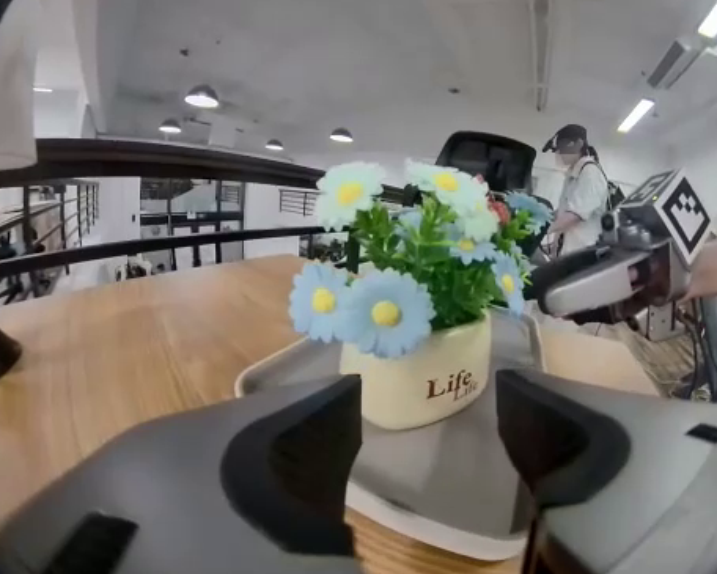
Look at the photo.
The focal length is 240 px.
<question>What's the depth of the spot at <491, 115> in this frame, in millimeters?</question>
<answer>The depth is 3402 millimeters.</answer>
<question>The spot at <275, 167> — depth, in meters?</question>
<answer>0.706 meters, roughly.</answer>
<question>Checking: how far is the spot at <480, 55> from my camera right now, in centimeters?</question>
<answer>That's 222.1 centimeters.</answer>
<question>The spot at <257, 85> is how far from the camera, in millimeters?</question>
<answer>It's roughly 3974 millimeters from the lens.</answer>
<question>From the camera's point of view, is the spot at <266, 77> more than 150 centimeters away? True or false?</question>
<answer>True</answer>
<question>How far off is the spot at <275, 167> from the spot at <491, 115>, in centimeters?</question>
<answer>Estimated: 485.5 centimeters.</answer>
